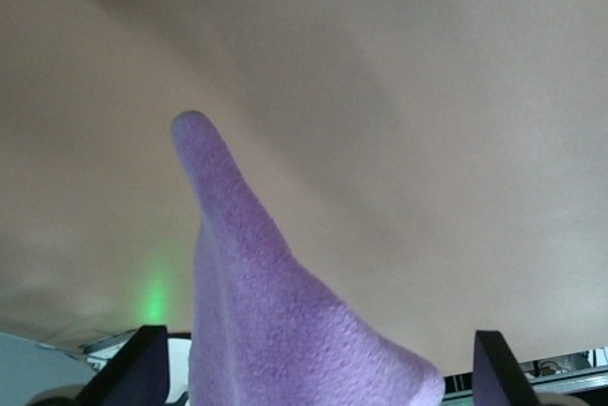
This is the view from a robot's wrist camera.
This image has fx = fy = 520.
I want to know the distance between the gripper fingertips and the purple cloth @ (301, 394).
1.2 cm.
